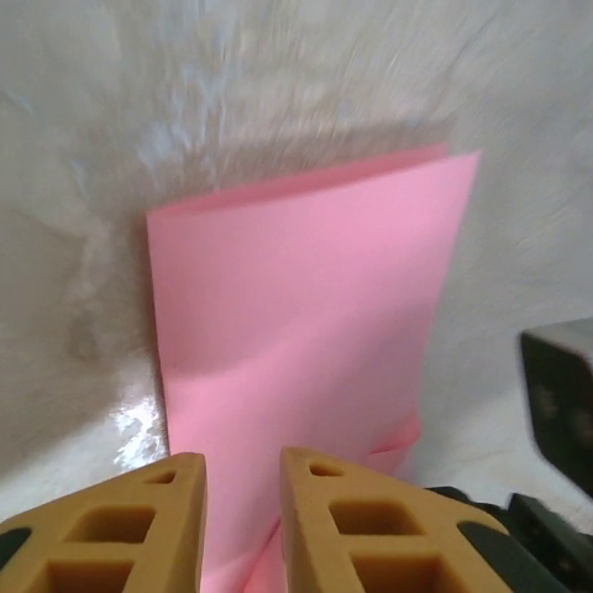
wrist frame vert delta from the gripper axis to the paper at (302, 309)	0.013 meters up.
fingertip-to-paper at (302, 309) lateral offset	0.016 meters right.
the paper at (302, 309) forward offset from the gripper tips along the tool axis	0.042 meters.
